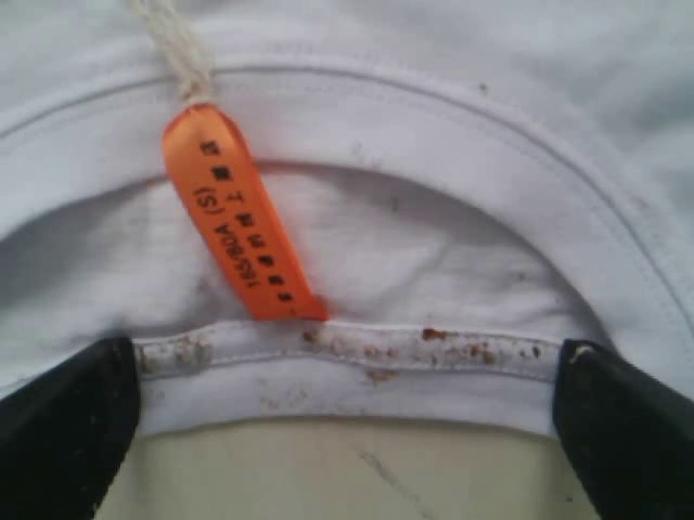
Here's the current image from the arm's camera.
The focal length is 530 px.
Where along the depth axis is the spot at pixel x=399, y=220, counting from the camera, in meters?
0.106 meters
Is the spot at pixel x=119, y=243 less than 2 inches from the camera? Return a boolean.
false
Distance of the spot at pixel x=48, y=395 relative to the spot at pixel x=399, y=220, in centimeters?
6.9 centimeters
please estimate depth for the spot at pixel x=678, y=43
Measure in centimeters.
10.3 centimeters
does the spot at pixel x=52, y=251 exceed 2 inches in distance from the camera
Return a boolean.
true
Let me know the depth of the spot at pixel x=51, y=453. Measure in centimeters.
8.8 centimeters
